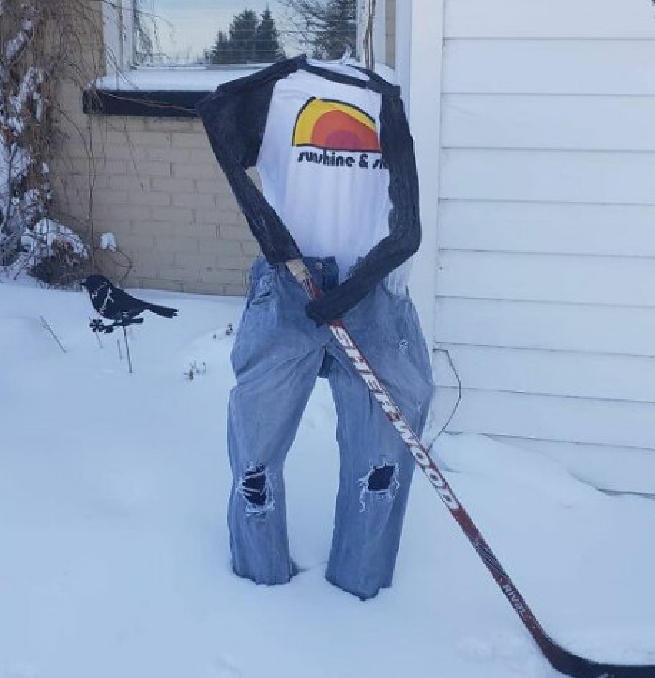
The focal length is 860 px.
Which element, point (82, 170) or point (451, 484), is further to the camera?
point (82, 170)

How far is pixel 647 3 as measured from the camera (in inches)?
102

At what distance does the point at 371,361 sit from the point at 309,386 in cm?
18

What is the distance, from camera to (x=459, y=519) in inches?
86.7

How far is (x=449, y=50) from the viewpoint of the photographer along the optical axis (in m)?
2.76

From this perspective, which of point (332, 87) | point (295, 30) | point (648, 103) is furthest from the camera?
point (295, 30)

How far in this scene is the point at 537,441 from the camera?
307 centimetres

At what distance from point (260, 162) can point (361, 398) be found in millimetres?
649

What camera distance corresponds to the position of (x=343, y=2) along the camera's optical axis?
15.4 ft

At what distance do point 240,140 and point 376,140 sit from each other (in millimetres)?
330

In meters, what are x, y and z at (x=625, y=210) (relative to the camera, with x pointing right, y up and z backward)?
(0.97, 0.42, -2.77)

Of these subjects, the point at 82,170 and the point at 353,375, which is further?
the point at 82,170

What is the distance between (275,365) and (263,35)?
129 inches

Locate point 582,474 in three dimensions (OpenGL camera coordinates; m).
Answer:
(0.92, -0.49, -3.06)

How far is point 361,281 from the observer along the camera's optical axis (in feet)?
6.60

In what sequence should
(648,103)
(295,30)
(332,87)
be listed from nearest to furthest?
(332,87)
(648,103)
(295,30)

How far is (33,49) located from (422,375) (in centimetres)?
374

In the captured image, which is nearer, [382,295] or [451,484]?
[382,295]

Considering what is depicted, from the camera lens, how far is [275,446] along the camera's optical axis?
7.36ft

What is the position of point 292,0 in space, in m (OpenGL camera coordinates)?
(-0.19, 1.87, -4.78)

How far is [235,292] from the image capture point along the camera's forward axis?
5.25 meters

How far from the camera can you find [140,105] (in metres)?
4.86

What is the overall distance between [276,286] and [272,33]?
10.3 feet
